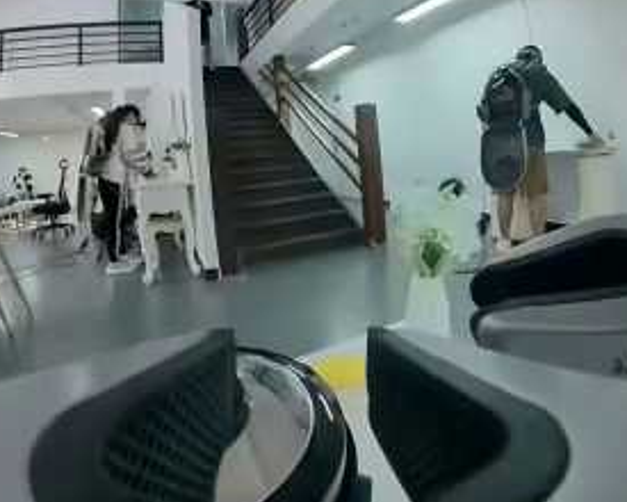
Please identify which of point (x=495, y=55) and point (x=343, y=21) is nearest the camera. Point (x=495, y=55).
Estimate the camera's range to point (x=23, y=361). Report lengths in feet. About 5.1 feet.
Is the camera more than 20 feet away from point (x=185, y=268)? (yes/no) No.
Note to self: check how much farther point (x=226, y=30) is from the camera than point (x=587, y=28). Report lengths in feet. About 12.8 feet.
Range to point (x=103, y=281), in feet? About 8.7 feet.
